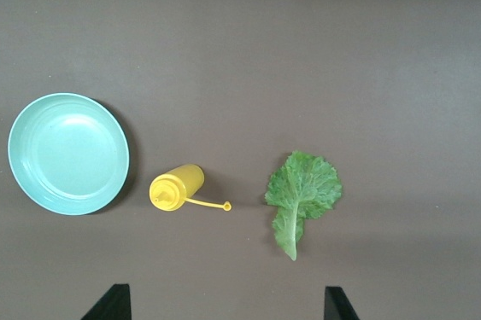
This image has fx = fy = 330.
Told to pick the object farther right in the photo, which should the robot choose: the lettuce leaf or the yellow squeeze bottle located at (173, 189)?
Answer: the lettuce leaf
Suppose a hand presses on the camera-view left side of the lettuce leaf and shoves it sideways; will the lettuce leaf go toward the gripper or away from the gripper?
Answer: away from the gripper
